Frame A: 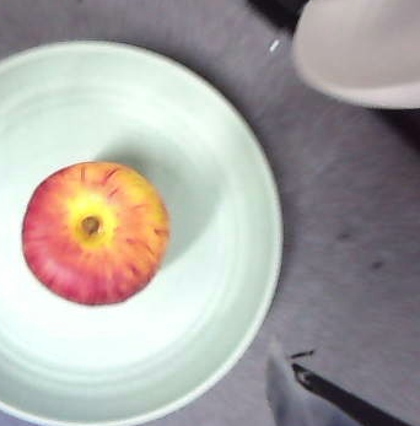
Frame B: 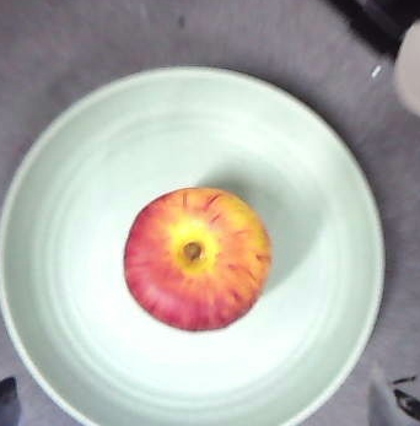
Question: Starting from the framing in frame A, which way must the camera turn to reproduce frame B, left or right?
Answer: left

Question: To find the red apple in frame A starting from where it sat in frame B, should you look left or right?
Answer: left

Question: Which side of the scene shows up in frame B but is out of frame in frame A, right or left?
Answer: left

